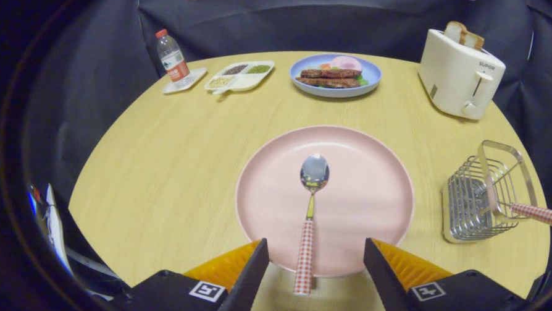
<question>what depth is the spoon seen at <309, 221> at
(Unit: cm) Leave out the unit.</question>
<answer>19</answer>
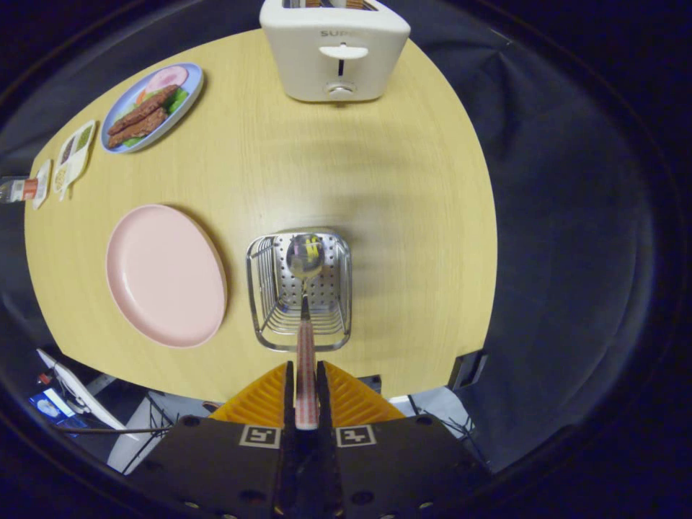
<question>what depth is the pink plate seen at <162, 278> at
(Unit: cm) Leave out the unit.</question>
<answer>23</answer>
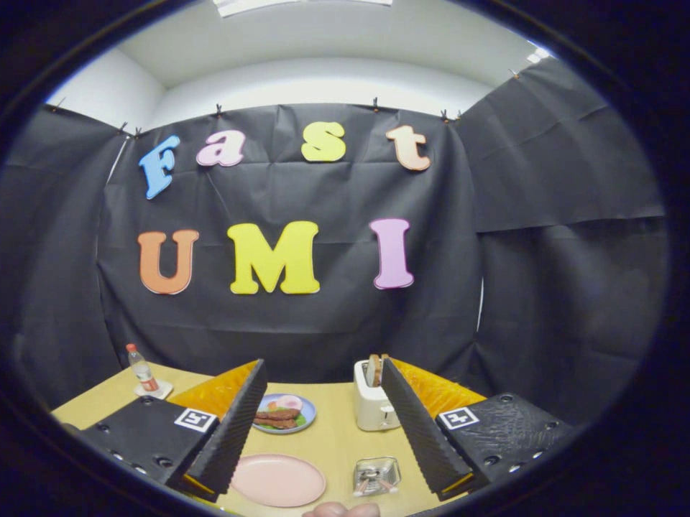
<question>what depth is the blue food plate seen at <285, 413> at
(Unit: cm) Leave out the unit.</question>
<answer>47</answer>
